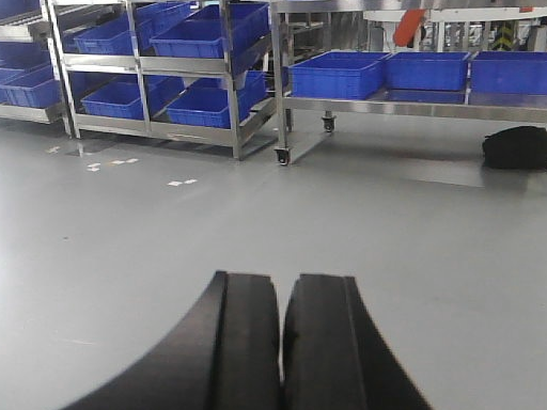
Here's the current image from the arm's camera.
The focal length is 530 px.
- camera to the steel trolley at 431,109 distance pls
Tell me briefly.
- Estimated at 2.42 m.
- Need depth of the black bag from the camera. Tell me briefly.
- I'd say 2.58 m.
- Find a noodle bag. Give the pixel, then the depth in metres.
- I can't see the noodle bag here.
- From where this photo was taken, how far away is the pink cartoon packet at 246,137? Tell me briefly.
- I don't see any pink cartoon packet in this image.
